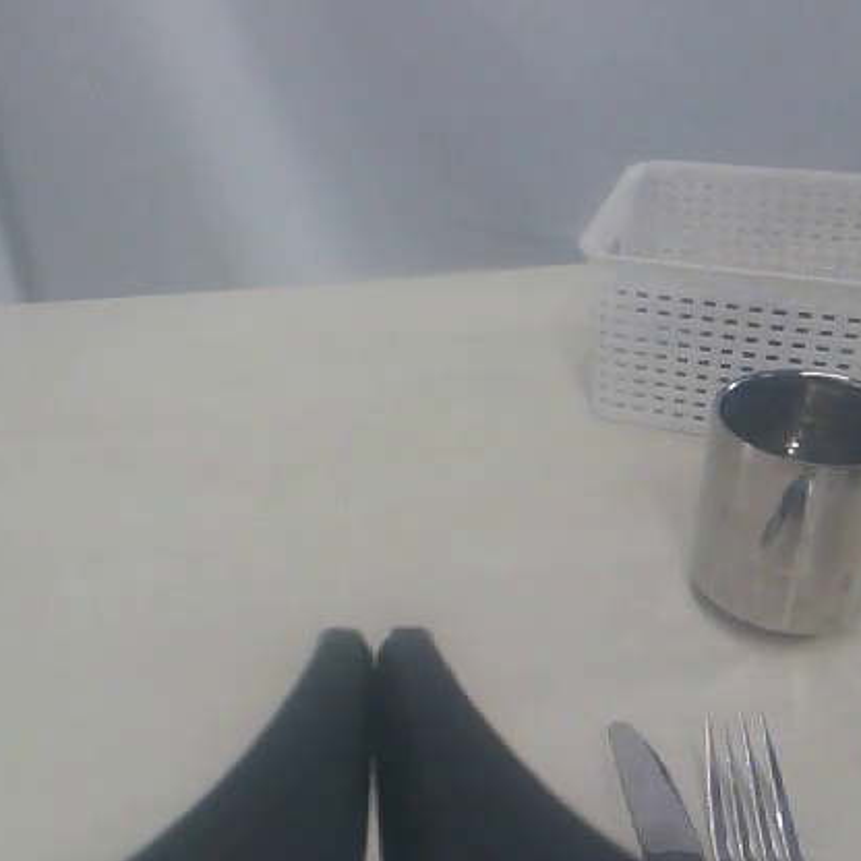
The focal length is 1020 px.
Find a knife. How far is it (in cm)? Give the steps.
Location: (659, 795)
Edges: (631, 821), (684, 805)
Apparent size = √((684 - 631)² + (821 - 805)²) = 55 px
Actual size ≈ 1.8 cm
Depth = focal length × actual size / apparent size = 1020 × 1.8 / 55 = 33.4 cm
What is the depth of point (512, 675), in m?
0.378
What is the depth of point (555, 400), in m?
0.548
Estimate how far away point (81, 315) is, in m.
0.675
